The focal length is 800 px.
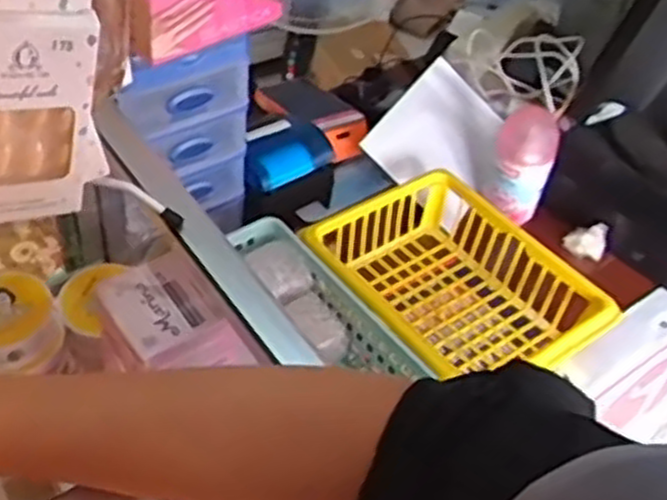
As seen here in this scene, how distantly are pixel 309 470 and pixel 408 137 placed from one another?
1.899 ft

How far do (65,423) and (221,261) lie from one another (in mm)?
172

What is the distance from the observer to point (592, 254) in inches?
34.95

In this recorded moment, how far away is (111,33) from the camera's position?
17.64 inches

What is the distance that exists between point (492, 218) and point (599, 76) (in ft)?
0.72

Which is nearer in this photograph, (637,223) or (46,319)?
(46,319)

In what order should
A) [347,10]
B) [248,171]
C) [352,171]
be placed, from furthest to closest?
1. [347,10]
2. [352,171]
3. [248,171]

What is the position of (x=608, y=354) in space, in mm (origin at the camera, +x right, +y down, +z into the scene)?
(270, 103, 802)

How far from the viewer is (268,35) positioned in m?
1.82

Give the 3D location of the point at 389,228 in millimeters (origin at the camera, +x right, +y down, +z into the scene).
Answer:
(61, -24, 881)

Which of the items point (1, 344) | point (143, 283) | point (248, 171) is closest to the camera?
point (143, 283)

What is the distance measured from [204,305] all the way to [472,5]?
2260mm

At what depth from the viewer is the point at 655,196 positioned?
91.9cm

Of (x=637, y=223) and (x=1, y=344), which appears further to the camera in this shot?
(x=637, y=223)

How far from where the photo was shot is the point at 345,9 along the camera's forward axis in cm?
232.6

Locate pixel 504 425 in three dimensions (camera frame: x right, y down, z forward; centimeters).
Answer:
(8.4, 8.6, 39.7)

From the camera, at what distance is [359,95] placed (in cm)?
100.2

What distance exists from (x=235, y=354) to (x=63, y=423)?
0.17 m

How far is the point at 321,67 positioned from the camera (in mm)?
2239

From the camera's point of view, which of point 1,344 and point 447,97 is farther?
point 447,97

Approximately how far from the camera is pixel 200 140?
2.502 feet

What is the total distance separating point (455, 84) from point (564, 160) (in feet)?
0.60

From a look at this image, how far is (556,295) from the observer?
0.82m
